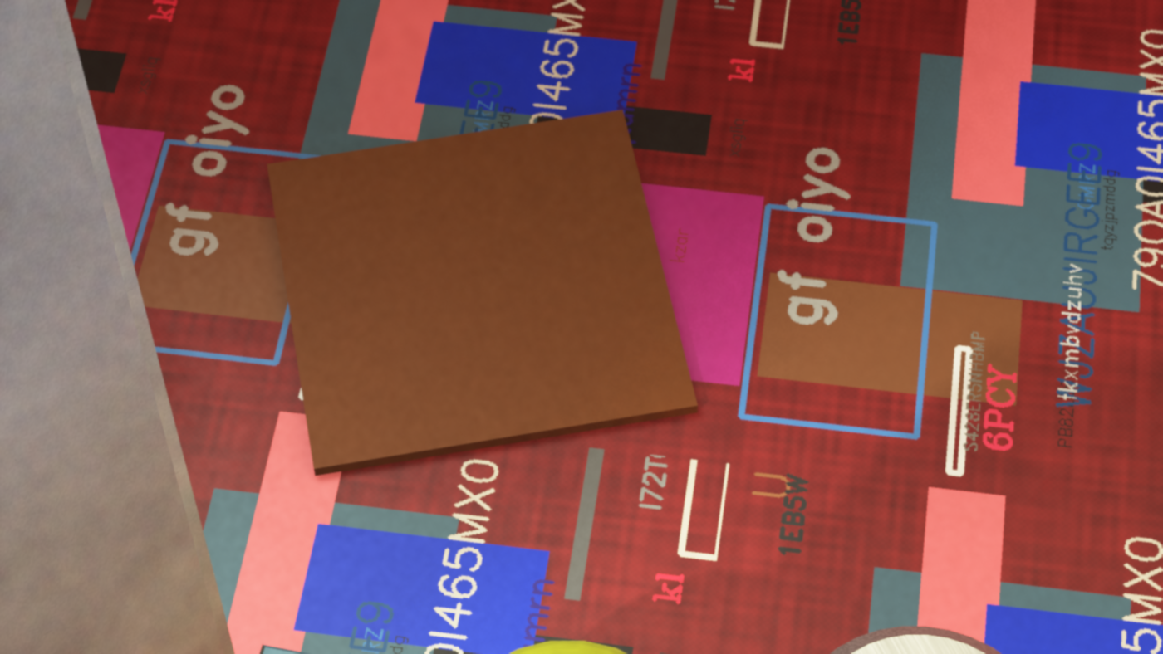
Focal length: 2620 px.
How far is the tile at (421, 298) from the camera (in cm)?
72.2
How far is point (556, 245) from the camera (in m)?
0.73
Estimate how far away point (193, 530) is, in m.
0.60
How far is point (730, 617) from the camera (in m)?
0.67
